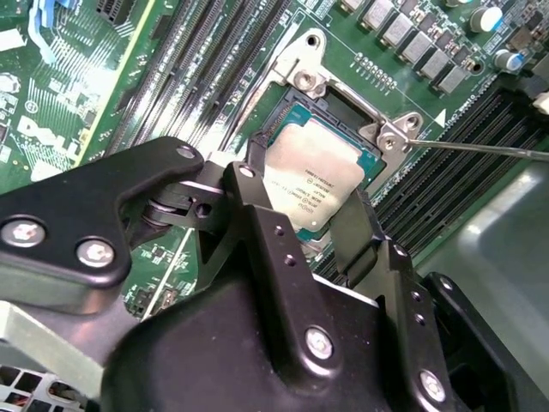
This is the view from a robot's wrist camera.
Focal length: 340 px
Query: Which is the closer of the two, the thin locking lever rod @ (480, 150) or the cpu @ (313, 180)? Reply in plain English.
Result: Measured from the camera, the closer of the thin locking lever rod @ (480, 150) and the cpu @ (313, 180) is the thin locking lever rod.
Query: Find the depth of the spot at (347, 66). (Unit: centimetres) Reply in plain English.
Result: The depth of the spot at (347, 66) is 13.7 cm.
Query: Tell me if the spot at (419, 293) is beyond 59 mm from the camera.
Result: yes
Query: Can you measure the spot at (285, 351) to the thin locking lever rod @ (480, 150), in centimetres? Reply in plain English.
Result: The actual distance between the spot at (285, 351) and the thin locking lever rod @ (480, 150) is close to 9.9 cm.
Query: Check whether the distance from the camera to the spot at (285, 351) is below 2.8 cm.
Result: no
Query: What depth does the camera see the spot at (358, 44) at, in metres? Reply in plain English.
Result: The spot at (358, 44) is at a depth of 0.133 m.
